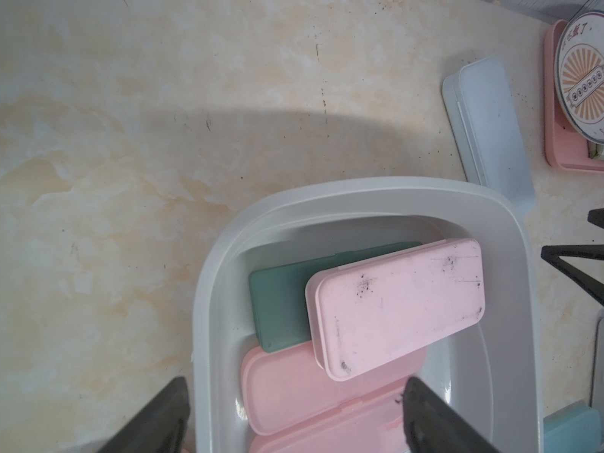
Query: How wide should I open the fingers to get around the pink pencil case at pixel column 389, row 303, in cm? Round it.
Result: Somewhere near 9 cm.
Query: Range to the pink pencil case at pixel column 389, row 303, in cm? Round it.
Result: The depth is 23 cm.
